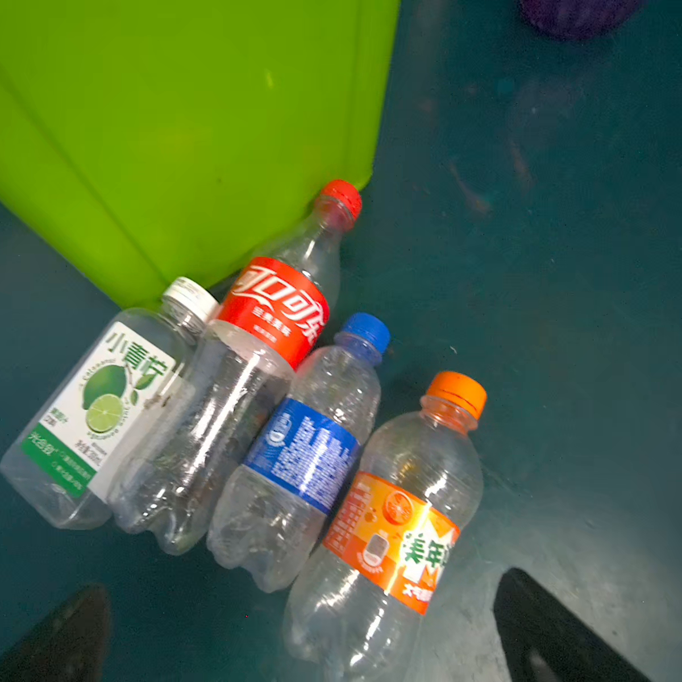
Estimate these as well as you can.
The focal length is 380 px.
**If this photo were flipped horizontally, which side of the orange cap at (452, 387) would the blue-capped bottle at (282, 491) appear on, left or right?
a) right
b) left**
a

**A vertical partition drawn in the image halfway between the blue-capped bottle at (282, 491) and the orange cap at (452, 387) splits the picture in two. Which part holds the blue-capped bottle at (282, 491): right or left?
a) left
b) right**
a

